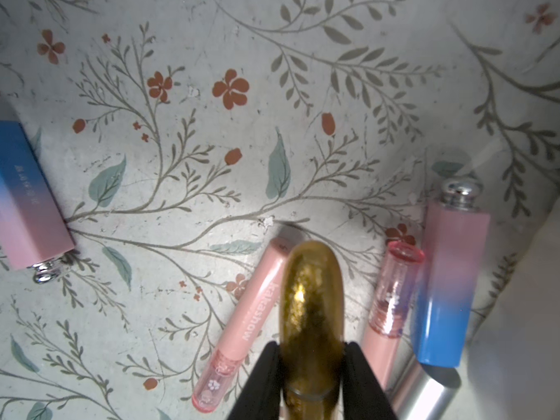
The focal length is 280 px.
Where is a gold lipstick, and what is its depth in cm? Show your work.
Location: (312, 286)
Opposite edges: (280, 346), (343, 346)
Size in pixels = 343 - 280 = 63 px
Real size ≈ 1.8 cm
Distance from the camera = focal length · real size / size in pixels = 280 · 1.8 / 63 = 8.0 cm
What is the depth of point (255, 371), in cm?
8.0
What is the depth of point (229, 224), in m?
0.145
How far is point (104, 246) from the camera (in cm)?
15.6
